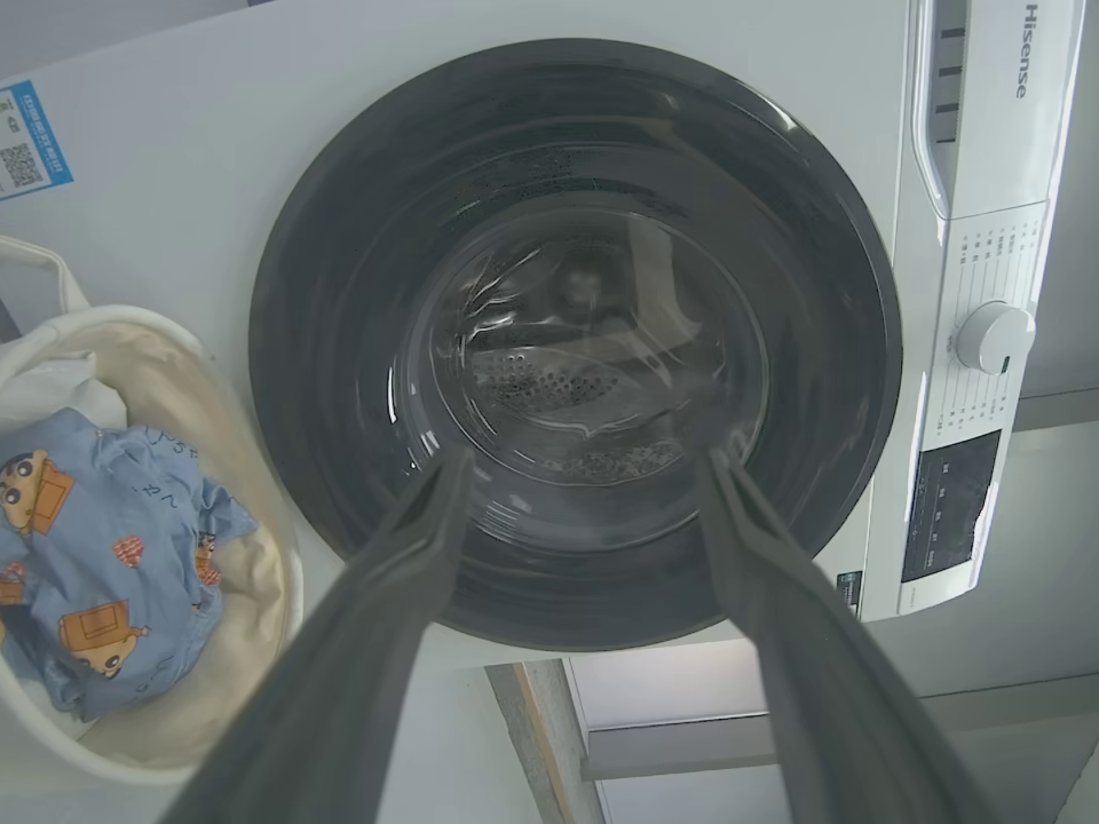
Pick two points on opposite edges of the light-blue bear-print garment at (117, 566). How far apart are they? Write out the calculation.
Actual span ≈ 20.6 cm
Endpoints: (56, 414), (167, 688)
Span in the image = sqrt((167 - 56)^2 + (688 - 414)^2) = 296 px
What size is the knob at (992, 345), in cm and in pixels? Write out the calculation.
Actual span ≈ 5.2 cm
Endpoints: (984, 371), (1006, 303)
Span in the image = sqrt((1006 - 984)^2 + (371 - 303)^2) = 71 px
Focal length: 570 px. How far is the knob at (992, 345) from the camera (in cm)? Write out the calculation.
Distance = focal length * actual span / span in the image = 570 * 5.2 / 71 = 41.7 cm
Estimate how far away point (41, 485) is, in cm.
33.0
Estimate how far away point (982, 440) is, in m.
0.483
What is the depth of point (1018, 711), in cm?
188.4
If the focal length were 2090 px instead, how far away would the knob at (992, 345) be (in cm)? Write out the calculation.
Distance = focal length * actual span / span in the image = 2090 * 5.2 / 71 = 153.1 cm
